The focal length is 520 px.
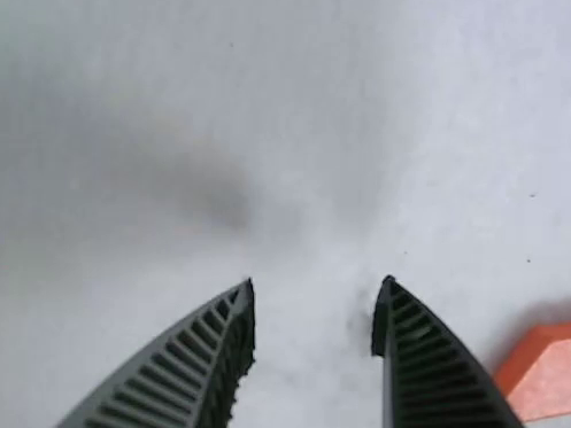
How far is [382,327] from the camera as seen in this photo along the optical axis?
120 mm

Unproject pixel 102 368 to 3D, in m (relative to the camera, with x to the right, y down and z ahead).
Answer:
(-0.049, 0.042, 0.141)

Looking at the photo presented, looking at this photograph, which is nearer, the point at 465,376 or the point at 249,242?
the point at 465,376

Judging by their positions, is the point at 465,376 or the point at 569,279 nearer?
the point at 465,376

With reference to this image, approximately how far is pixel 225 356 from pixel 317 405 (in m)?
0.058

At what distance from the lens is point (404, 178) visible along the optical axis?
144 mm

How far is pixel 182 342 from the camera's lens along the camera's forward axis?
0.343ft

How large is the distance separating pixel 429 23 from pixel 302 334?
0.301ft

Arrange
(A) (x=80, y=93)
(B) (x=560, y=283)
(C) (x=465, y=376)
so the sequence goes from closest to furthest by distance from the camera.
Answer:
1. (C) (x=465, y=376)
2. (A) (x=80, y=93)
3. (B) (x=560, y=283)

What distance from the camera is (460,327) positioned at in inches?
6.02

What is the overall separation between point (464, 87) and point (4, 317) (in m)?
0.137

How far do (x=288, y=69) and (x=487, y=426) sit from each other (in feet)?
0.309

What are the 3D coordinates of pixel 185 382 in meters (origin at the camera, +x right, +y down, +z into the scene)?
(-0.018, 0.030, 0.094)

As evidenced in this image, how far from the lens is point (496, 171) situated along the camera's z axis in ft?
0.483

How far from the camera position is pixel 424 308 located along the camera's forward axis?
11.3cm

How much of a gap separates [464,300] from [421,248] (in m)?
0.021

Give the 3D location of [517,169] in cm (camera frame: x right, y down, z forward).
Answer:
(6.6, -1.3, 14.8)

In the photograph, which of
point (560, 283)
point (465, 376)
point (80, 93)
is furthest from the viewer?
point (560, 283)

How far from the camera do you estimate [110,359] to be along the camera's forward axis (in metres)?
0.141

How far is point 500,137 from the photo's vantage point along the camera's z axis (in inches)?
5.75

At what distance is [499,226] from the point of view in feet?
0.492

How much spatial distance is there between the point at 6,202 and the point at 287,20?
85 mm
